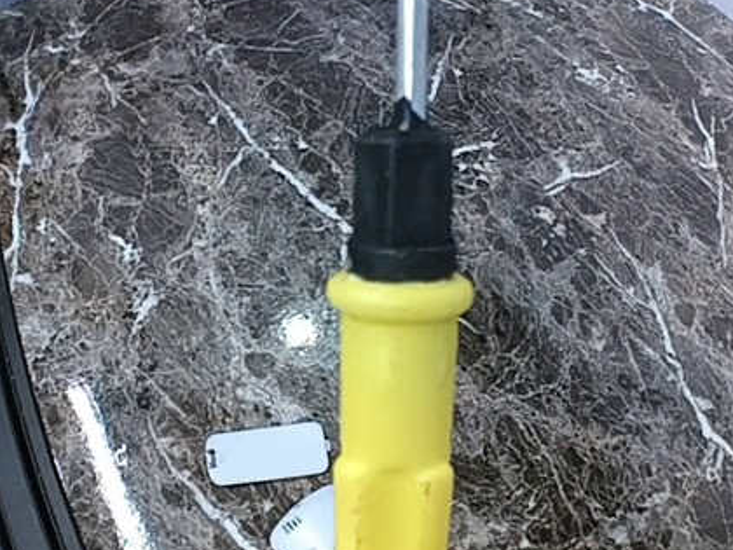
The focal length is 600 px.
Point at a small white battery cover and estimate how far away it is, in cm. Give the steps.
Location: (288, 451)
Endpoints: (206, 462), (327, 445)
Apparent size = sqrt((327 - 206)^2 + (462 - 445)^2) = 122 px
Actual size: about 6.2 cm
Distance = focal length * actual size / apparent size = 600 * 6.2 / 122 = 30.5 cm
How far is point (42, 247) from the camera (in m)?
0.348
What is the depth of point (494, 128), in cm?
41.4
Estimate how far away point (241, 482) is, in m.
0.280
